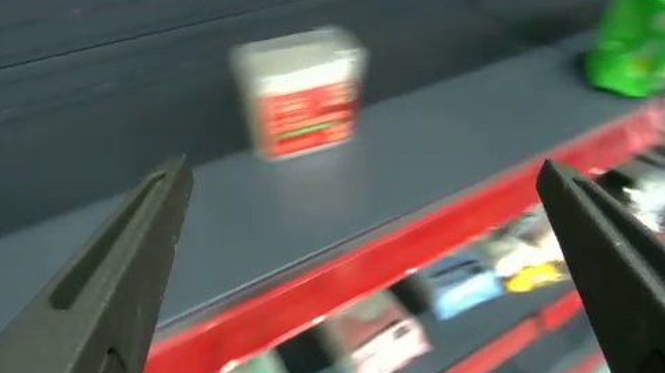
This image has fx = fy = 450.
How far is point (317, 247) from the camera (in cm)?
33.2
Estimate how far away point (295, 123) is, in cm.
37.3
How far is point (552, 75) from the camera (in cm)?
49.2
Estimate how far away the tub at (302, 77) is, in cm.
37.8
